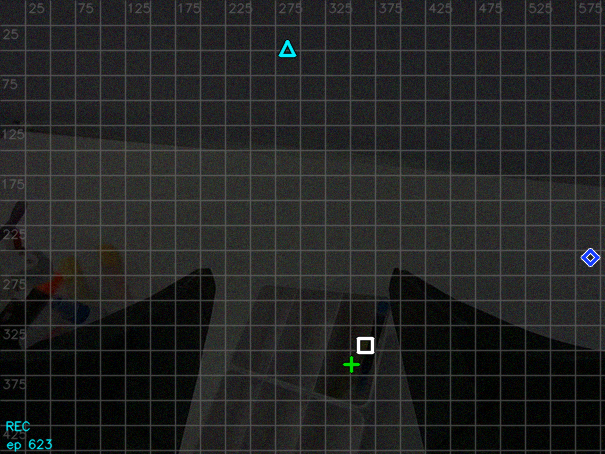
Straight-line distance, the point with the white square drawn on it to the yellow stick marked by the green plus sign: 0.028 meters.
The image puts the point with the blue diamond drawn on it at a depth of 0.449 meters.
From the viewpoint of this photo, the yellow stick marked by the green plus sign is 0.382 meters away.
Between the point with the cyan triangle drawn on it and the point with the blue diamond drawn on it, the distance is 0.454 meters.
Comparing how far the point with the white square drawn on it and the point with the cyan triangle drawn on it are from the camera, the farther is the point with the cyan triangle drawn on it.
